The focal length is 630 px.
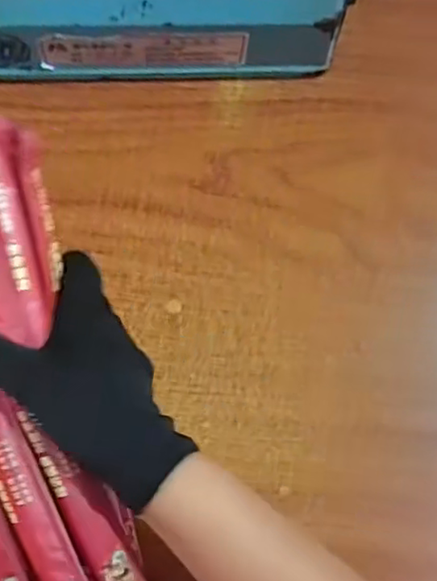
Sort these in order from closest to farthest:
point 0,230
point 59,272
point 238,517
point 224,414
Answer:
point 238,517
point 0,230
point 59,272
point 224,414

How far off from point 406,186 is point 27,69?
0.974ft

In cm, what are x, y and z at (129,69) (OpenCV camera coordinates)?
(-6.6, -16.0, 49.8)

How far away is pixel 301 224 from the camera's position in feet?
1.62

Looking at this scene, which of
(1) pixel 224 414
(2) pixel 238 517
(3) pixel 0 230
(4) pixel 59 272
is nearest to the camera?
(2) pixel 238 517

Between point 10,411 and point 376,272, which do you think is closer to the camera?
point 10,411

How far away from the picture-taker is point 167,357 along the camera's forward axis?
0.47 metres

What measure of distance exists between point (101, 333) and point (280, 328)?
162 mm

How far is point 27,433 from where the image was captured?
32.8 cm

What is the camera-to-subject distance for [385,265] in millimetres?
492

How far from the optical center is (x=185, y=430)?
45.0cm

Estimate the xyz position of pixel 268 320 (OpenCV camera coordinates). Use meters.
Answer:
(0.038, 0.024, 0.476)

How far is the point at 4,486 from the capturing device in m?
0.33

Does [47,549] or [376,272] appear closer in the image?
[47,549]

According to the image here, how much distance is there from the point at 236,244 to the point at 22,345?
8.22 inches

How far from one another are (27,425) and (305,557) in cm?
16.1

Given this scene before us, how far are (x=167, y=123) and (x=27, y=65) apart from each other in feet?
0.35

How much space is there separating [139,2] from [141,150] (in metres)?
0.10

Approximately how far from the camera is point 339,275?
486 millimetres

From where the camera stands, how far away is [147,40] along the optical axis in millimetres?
477

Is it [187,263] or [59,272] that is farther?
[187,263]

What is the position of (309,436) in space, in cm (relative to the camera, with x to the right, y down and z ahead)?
(6.8, 11.1, 46.3)

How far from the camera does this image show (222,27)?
0.47m
